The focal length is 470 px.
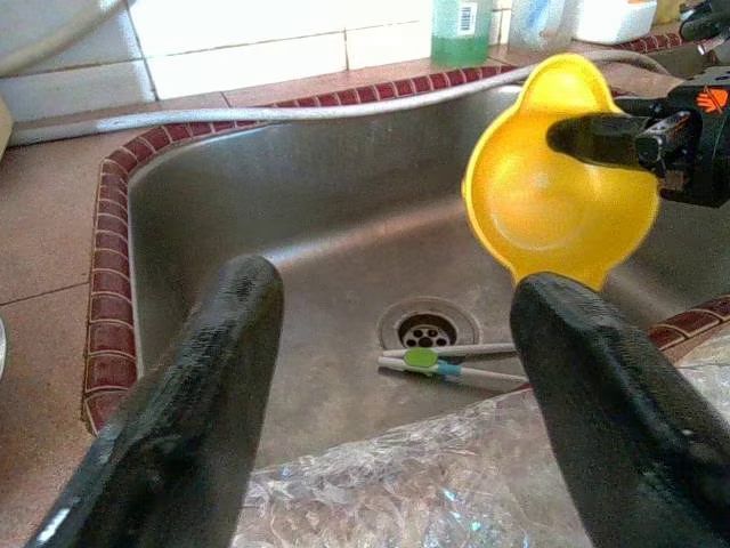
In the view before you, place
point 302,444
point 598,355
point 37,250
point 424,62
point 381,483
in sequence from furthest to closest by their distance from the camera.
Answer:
point 424,62, point 302,444, point 37,250, point 381,483, point 598,355

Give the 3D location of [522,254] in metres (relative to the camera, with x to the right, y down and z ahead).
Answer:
(0.096, -0.012, 0.289)

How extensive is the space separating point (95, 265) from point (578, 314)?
0.231m

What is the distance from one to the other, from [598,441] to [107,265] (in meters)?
0.238

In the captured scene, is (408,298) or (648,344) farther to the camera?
(408,298)

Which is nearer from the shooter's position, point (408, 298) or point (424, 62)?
point (408, 298)

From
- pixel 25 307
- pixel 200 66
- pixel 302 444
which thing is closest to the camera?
pixel 25 307

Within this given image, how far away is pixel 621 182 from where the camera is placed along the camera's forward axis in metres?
0.272

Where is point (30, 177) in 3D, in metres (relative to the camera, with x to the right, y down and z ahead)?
(-0.231, -0.065, 0.309)

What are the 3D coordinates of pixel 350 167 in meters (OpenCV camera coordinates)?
(-0.018, -0.103, 0.444)

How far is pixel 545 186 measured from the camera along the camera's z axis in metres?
0.289

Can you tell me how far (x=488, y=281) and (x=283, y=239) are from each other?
0.209m

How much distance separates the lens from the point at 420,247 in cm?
49.9

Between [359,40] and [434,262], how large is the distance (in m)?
0.245

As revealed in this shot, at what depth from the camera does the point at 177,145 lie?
1.196ft

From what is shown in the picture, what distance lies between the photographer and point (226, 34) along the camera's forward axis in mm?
423

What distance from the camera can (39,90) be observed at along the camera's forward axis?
384mm

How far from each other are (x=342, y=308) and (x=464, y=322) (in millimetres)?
115

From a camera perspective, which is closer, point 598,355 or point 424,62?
point 598,355

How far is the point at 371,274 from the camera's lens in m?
0.472

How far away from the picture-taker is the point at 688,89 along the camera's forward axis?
7.83 inches

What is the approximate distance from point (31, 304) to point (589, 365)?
0.233 metres

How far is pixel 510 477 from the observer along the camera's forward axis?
0.368 ft
